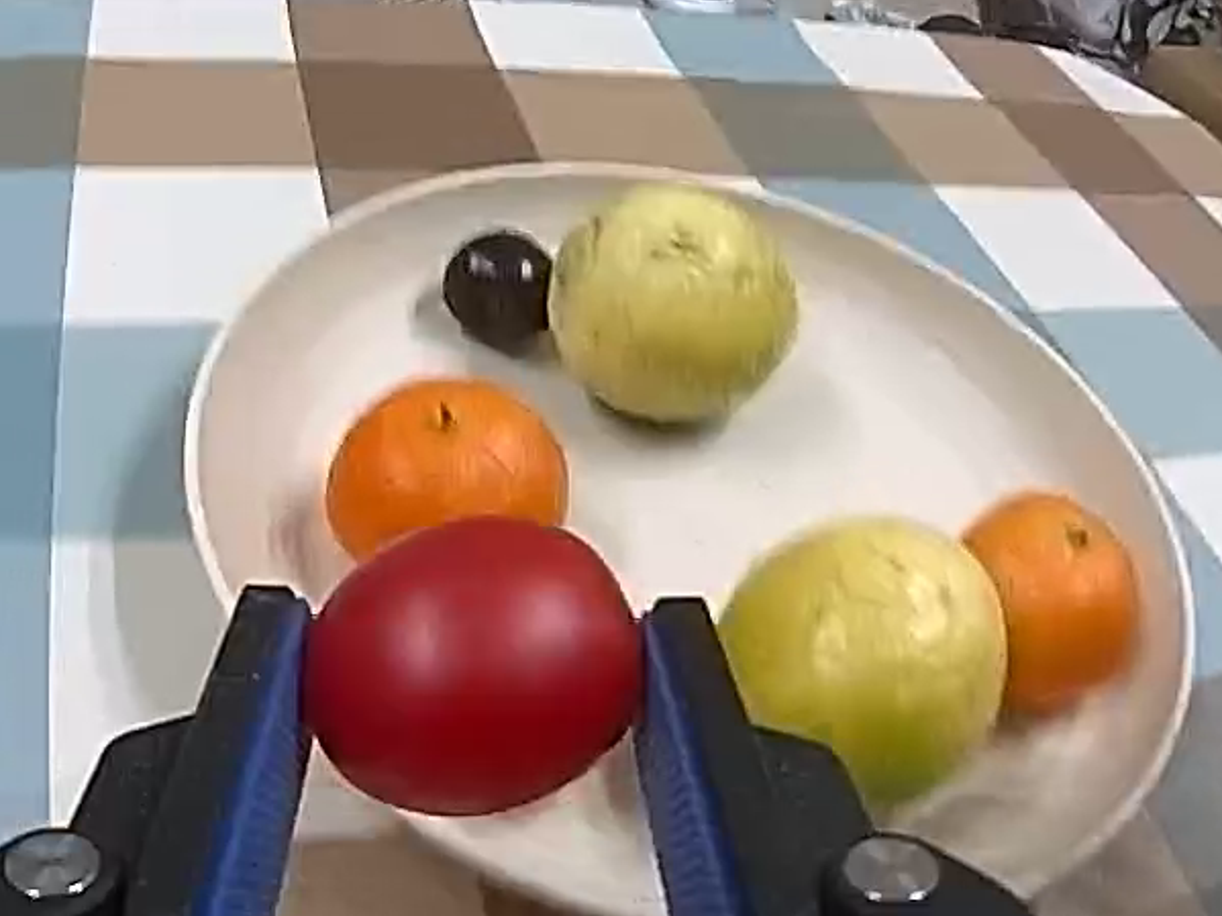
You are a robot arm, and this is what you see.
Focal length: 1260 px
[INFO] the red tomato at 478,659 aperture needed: 3.1 cm
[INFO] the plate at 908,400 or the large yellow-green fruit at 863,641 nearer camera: the large yellow-green fruit
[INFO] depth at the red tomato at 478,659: 10.7 cm
